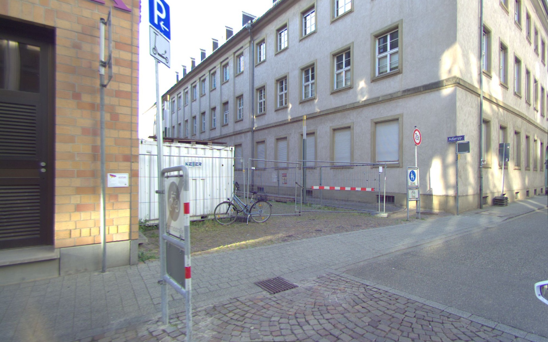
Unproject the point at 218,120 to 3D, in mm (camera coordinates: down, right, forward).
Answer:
(-5006, -5698, 27922)

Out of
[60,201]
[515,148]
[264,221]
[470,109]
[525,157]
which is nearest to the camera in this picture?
[60,201]

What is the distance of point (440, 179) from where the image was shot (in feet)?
38.1

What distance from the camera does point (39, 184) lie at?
4283mm

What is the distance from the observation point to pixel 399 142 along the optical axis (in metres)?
13.0

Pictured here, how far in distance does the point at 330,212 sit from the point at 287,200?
14.2ft

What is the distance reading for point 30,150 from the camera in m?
4.23

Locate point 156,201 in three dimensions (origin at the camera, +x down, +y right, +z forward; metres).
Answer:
(0.29, -1.27, 2.98)

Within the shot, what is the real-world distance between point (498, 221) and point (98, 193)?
440 inches

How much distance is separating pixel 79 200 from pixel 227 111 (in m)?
22.8

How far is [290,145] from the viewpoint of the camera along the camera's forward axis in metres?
19.3

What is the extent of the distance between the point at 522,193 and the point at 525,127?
4.37 meters

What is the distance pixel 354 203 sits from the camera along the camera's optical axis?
47.6 ft

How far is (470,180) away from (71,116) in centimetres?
1431

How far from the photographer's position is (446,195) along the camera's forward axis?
37.4ft

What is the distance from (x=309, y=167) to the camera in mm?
17903

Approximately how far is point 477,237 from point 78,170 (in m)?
8.44

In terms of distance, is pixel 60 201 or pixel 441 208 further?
pixel 441 208

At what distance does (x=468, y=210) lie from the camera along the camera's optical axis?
11.2 meters

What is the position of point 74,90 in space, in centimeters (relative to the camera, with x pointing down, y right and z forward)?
(-120, -305, 424)

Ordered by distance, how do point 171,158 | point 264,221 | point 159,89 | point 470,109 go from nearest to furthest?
point 159,89, point 171,158, point 264,221, point 470,109

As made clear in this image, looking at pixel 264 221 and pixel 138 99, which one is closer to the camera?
pixel 138 99
